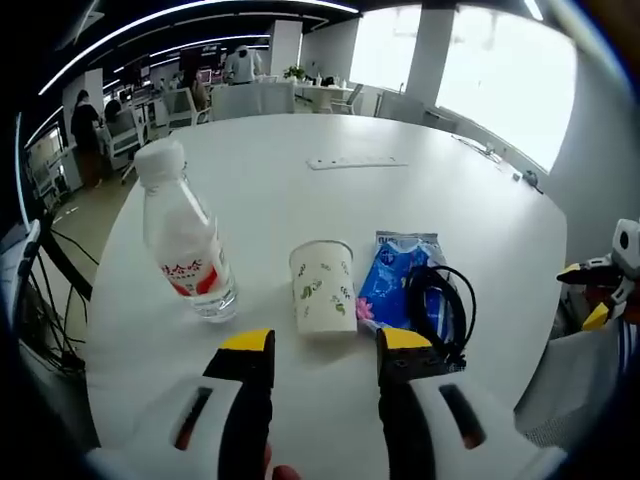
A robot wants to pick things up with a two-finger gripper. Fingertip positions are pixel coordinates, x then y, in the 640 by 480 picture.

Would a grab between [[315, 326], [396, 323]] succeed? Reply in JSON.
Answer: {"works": false, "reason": "finger_hits_object"}

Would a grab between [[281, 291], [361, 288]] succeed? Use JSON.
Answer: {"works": true}

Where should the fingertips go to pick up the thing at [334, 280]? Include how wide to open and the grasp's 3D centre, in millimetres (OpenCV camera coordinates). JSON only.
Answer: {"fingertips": [[280, 294], [363, 294]], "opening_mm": 76, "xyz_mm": [-3, 51, 186]}

